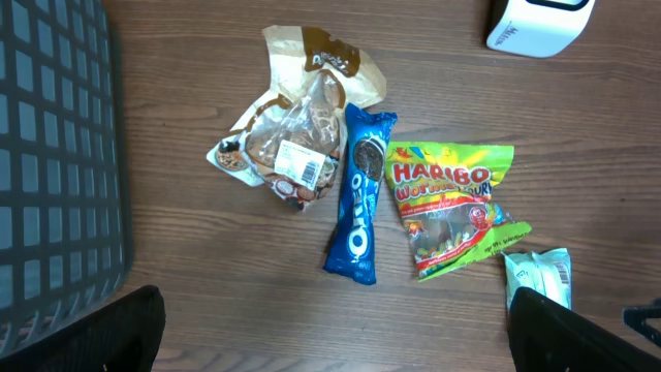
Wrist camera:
Relative to the jaws, the side-to-side position of the blue packet located at (349, 259) is 19 millimeters right.
Right now, the grey basket located at (65, 217) is 270 millimeters from the gripper tips.
The blue packet located at (349, 259) lies ahead of the gripper tips, along the gripper axis, by 216 millimeters.
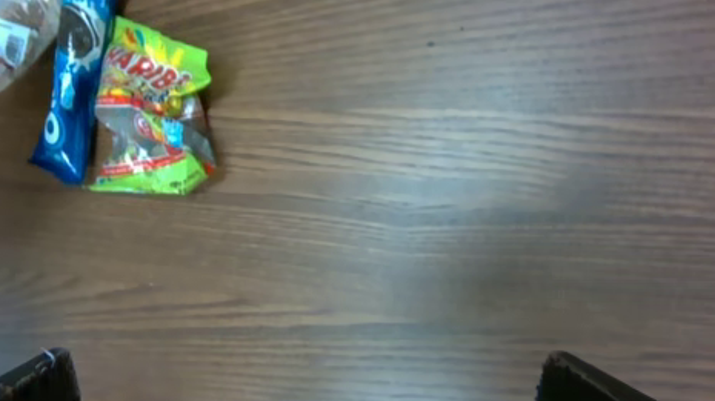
Relative to the jaws, the side-to-side position of the blue Oreo pack located at (60, 155) is 225 millimeters left.
The blue Oreo pack located at (60, 155) lies ahead of the gripper tips, along the gripper axis, by 353 millimeters.
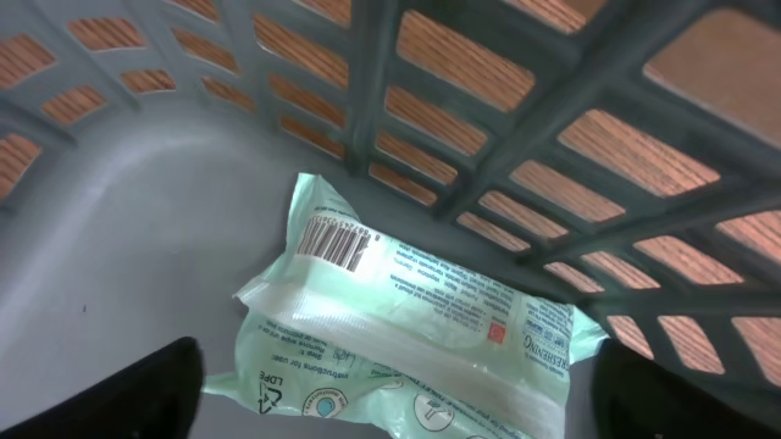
Relative to the jaws, the side-to-side position of the pale green packet located at (483, 340) is 29 millimeters right.
The pale green packet located at (483, 340) lies ahead of the gripper tips, along the gripper axis, by 23 millimeters.
